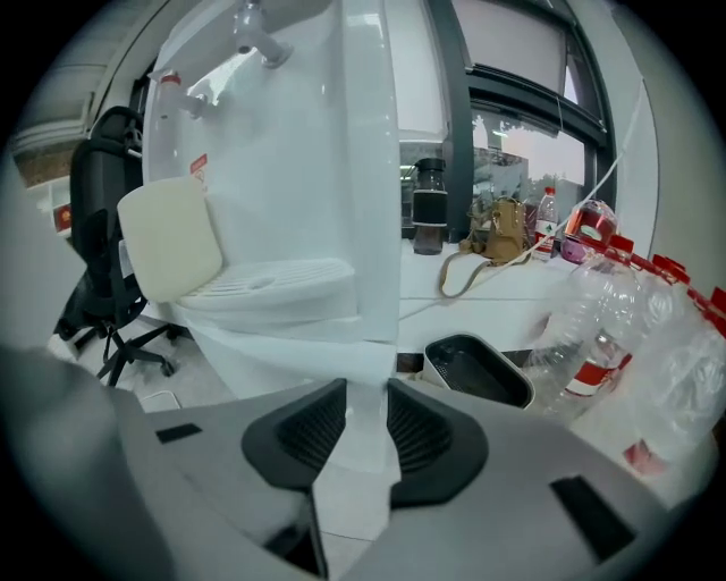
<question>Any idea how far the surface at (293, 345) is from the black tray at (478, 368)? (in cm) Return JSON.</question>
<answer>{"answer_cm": 46.0}</answer>
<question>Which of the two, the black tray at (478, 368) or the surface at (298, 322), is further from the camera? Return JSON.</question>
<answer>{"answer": "black tray at (478, 368)"}</answer>
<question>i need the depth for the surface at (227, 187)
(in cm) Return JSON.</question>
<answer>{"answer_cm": 11.7}</answer>
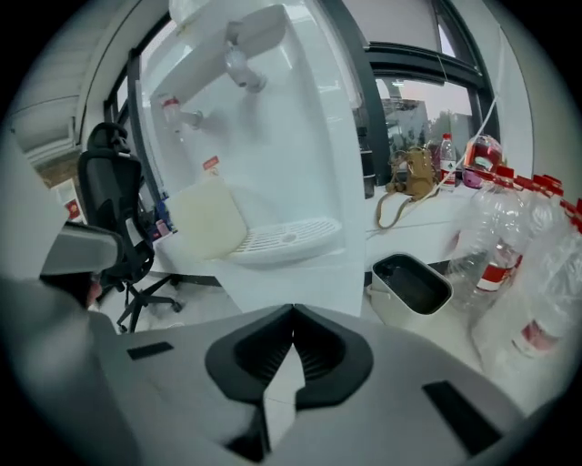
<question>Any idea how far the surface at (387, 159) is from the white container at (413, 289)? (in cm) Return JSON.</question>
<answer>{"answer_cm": 52.9}</answer>
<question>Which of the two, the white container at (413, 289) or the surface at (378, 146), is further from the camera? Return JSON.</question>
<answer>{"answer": "surface at (378, 146)"}</answer>
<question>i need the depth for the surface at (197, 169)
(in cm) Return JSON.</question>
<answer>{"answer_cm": 18.7}</answer>
